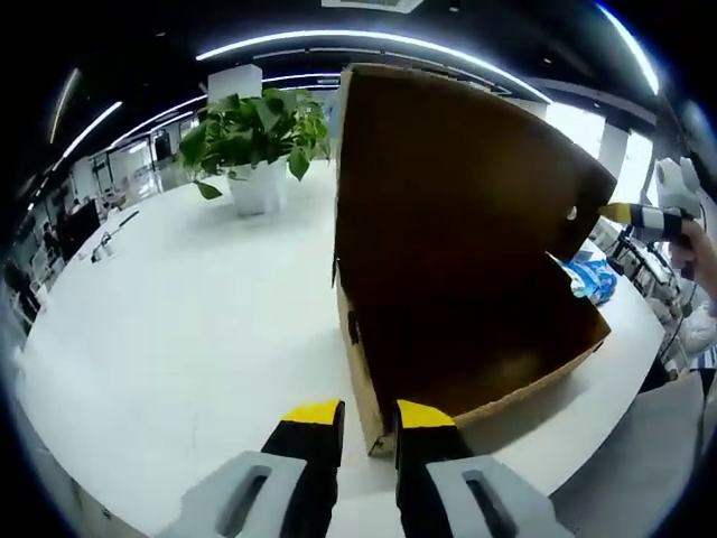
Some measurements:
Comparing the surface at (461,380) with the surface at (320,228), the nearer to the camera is the surface at (461,380).
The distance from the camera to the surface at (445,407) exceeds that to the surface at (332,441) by 12.8 centimeters.
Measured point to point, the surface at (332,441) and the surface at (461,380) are 18.7 centimeters apart.
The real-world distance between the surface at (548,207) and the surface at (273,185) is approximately 50.6 centimeters.
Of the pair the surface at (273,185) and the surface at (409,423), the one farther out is the surface at (273,185).
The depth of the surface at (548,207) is 19.6 centimeters.
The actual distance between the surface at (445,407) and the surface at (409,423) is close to 14.1 centimeters.
